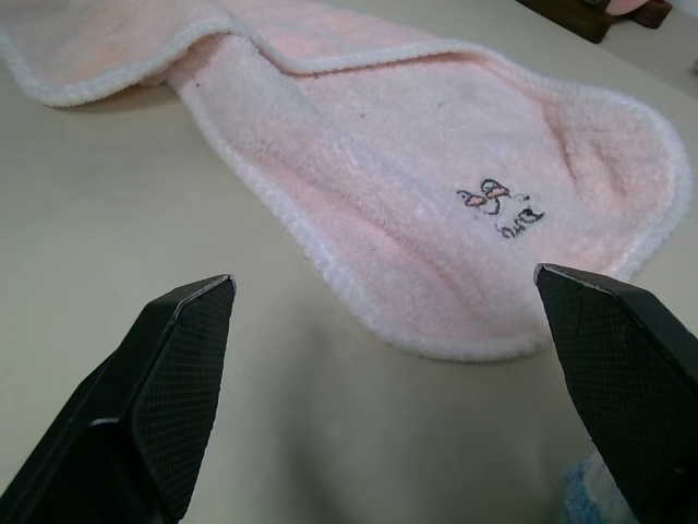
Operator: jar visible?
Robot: No
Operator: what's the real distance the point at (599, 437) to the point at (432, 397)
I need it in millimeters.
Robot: Roughly 64mm
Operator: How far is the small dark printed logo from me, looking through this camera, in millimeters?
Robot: Roughly 197mm
